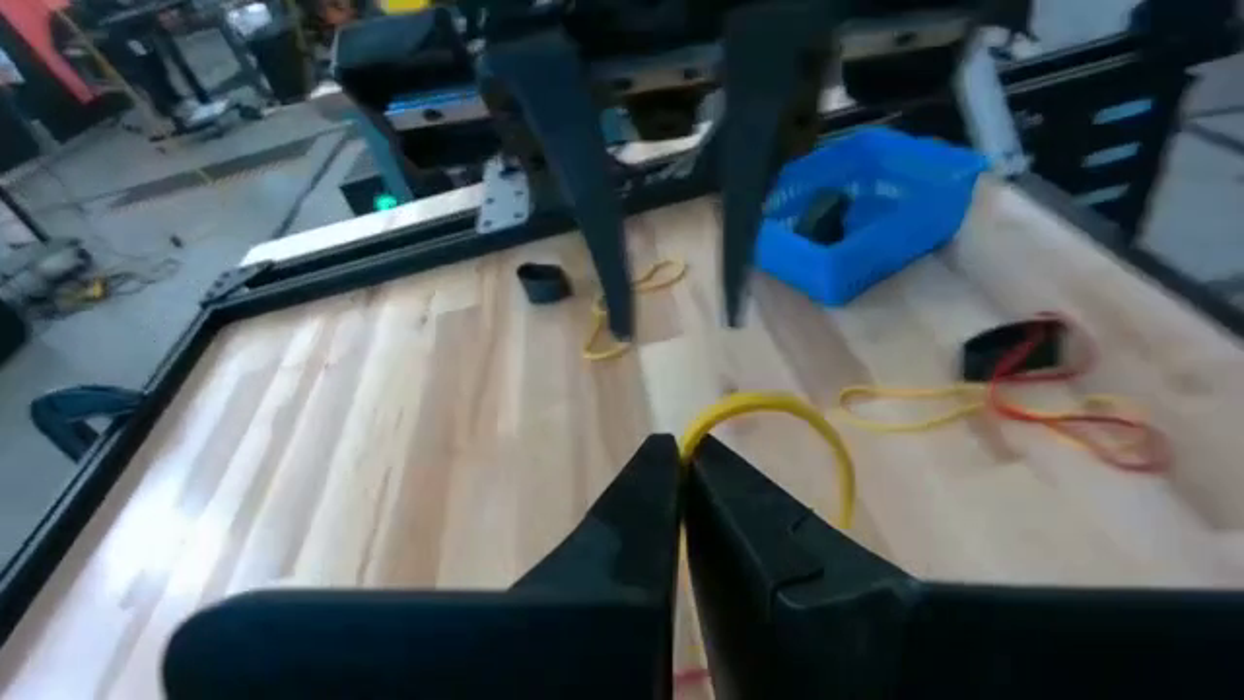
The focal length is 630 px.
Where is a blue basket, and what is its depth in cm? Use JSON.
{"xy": [904, 175], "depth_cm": 48.6}
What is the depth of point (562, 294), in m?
0.520
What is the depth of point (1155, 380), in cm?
32.5
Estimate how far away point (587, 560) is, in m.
0.062
